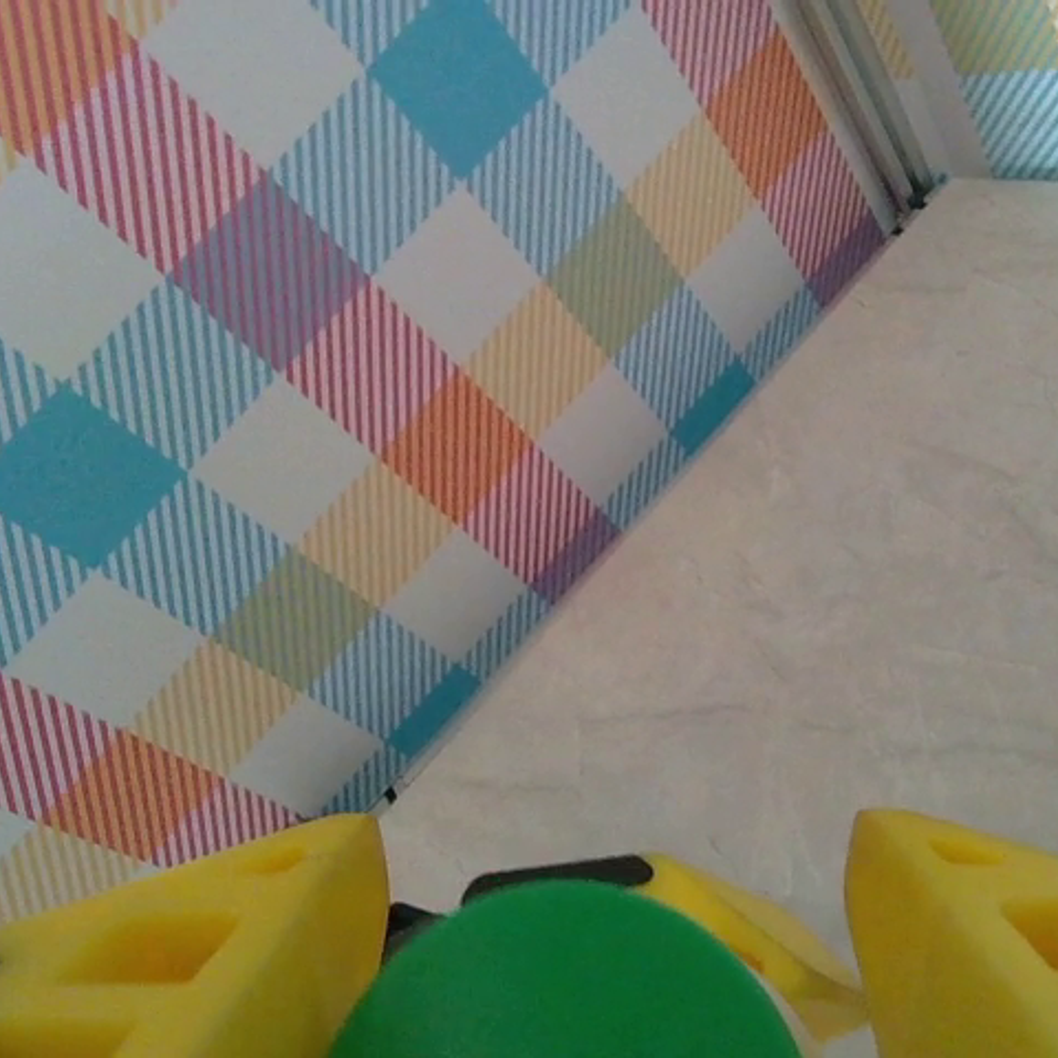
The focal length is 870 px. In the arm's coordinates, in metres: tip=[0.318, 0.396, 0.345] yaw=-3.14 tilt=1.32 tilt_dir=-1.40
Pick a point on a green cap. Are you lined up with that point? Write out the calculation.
Green cap: pixel (549, 968)
Spot straight below the gripper: (814, 999)
Error right in the image ~ 0.003 m
Error up in the image ~ -0.016 m (as if seen from straight overhead; perspective puts the point's pixel above the landing spot)
Image right, in the arm's axes = (cos(yaw), sin(yaw)) = (cos(-3.14), sin(-3.14)) = (-1.000, -0.002)
Image up, in the arm's axes = (-sin(yaw), cos(yaw)) = (0.002, -1.000)
Move = error right * image right + error up * image up = 0.003 * (-1.000, -0.002) + (-0.016) * (0.002, -1.000) = (-0.003, 0.016) m
New position = tip + move = (0.318, 0.396) + (-0.003, 0.016) = (0.315, 0.412) m
Length of the move = sqrt((-0.003)**2 + 0.016**2) = 0.016 m
Lined up (within 0.02 m)? 0.016 < 0.02, so yes
